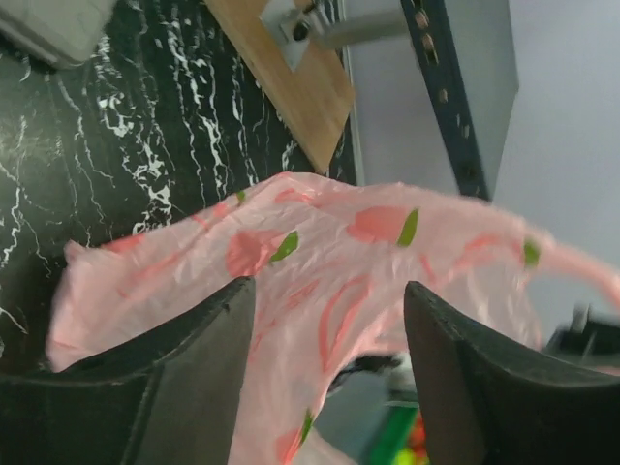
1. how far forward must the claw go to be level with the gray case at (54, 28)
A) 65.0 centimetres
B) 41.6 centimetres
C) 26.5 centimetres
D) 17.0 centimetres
C
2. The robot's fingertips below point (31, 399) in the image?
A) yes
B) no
B
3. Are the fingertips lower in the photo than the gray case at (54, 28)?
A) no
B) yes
B
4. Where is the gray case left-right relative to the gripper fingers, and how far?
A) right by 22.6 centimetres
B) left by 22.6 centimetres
B
